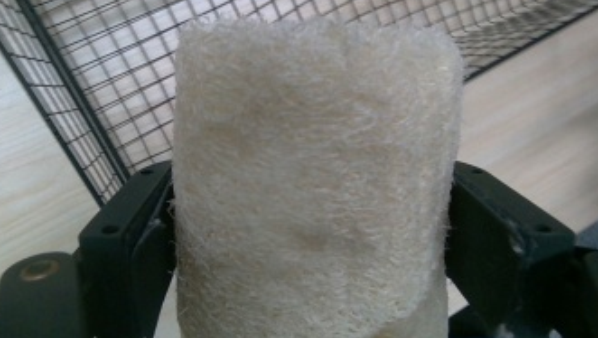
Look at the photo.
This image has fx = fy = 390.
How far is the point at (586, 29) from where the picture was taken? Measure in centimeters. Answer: 35.3 cm
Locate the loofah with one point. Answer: (315, 197)
